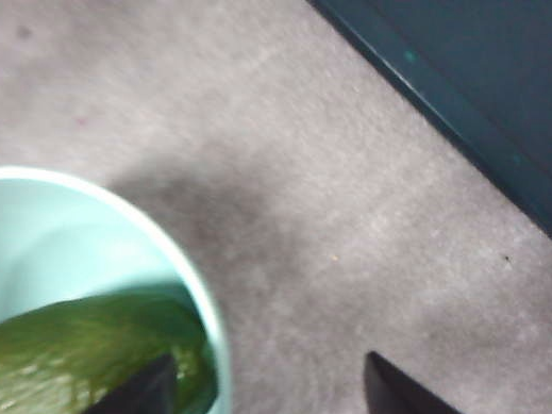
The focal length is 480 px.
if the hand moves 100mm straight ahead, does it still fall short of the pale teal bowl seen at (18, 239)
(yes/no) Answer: No
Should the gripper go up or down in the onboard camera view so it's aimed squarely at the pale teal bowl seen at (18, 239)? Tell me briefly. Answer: Up, toward the pale teal bowl seen at (18, 239).
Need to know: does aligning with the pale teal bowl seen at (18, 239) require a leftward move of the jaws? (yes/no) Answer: Yes
